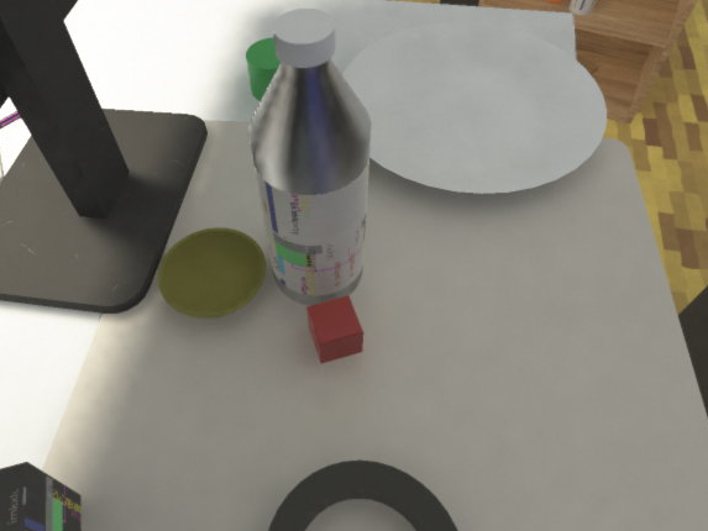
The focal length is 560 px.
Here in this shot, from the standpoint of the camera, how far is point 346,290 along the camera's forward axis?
1.349 ft

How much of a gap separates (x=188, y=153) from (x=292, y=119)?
237mm

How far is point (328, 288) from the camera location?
1.297ft

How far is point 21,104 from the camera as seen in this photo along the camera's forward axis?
348mm

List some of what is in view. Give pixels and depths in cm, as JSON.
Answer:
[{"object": "block", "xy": [335, 329], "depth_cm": 36.9}, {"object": "bottle", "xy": [311, 163], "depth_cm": 29.4}, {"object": "plate", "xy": [477, 108], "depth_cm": 53.5}]

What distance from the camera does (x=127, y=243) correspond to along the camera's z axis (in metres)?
0.430

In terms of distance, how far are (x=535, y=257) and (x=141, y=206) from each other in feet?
1.046

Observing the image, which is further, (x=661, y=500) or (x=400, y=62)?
(x=400, y=62)

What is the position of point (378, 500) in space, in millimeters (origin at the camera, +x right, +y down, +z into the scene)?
(13, 139, 336)

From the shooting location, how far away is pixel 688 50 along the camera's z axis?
2.019 meters

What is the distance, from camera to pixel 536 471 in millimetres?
353

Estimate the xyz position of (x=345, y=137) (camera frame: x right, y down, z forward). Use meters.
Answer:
(-0.005, -0.068, 0.295)

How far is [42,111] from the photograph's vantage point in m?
0.351

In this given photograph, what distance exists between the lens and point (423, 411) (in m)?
0.371

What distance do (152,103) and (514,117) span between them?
35.3cm

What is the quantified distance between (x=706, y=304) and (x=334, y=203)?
35.16 inches
